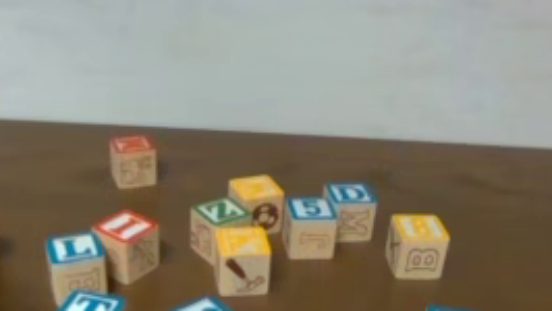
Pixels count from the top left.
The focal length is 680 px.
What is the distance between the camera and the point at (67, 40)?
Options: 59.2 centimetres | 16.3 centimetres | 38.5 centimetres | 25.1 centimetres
59.2 centimetres
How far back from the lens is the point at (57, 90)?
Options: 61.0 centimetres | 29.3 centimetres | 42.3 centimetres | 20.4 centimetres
61.0 centimetres
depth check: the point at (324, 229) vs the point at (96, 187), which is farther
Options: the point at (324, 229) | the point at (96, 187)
the point at (96, 187)
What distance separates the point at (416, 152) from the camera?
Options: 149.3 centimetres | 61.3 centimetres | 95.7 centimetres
61.3 centimetres
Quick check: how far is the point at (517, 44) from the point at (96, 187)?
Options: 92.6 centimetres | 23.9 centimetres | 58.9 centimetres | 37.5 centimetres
37.5 centimetres
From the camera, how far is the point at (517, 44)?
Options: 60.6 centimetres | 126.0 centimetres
60.6 centimetres
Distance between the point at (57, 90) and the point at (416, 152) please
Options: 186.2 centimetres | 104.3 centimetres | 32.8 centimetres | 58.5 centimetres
32.8 centimetres
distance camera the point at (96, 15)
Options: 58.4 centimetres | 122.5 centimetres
58.4 centimetres
